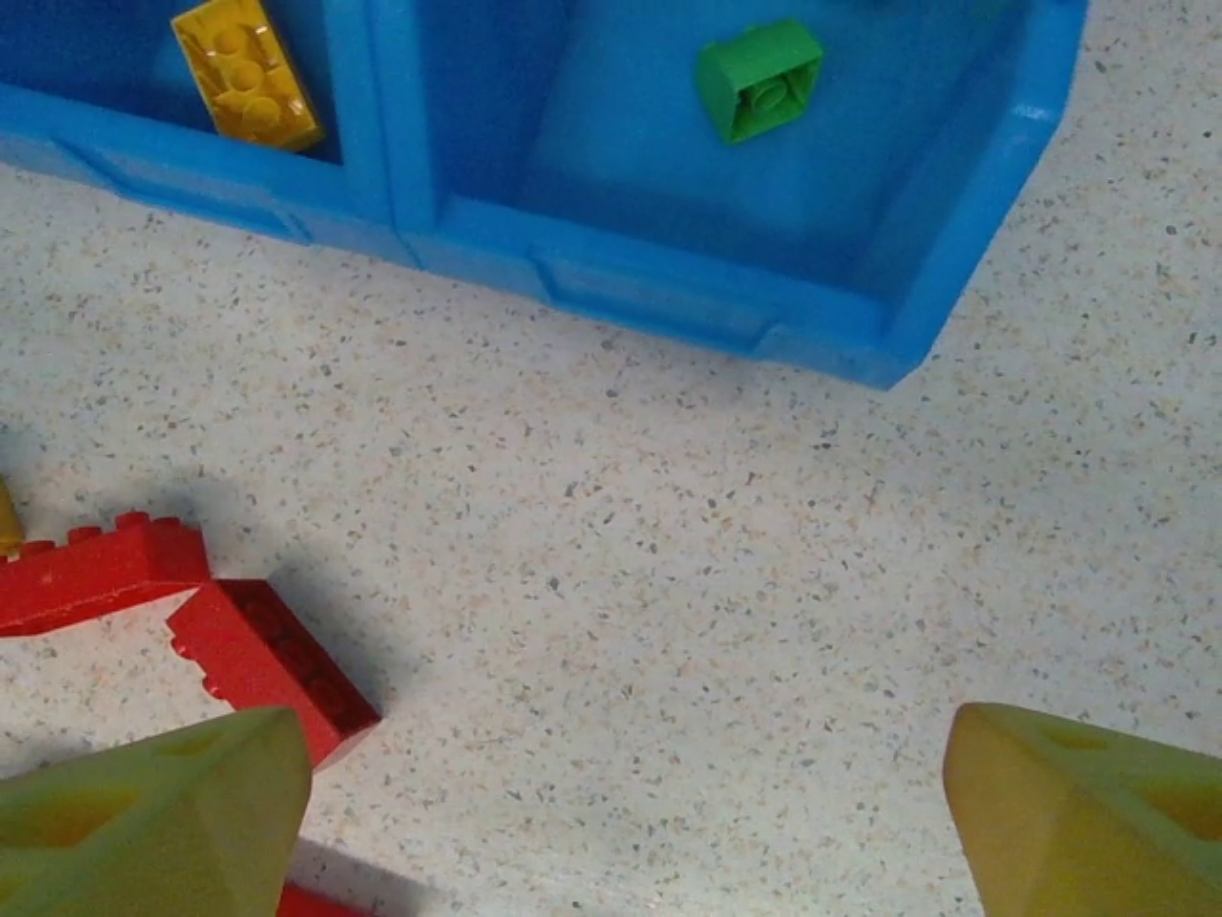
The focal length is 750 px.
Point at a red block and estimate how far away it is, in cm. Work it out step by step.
Position in the image: (256, 654)
Opposite edges: (199, 591), (339, 758)
Size in pixels = √((339 - 199)² + (758 - 591)²) = 218 px
Physical size ≈ 6.5 cm
Distance = focal length × physical size / size in pixels = 750 × 6.5 / 218 = 22.4 cm
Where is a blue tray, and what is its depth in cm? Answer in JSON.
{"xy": [527, 148], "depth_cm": 26.7}
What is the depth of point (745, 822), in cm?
23.5
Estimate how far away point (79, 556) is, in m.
0.227
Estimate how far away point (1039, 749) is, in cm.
7.5
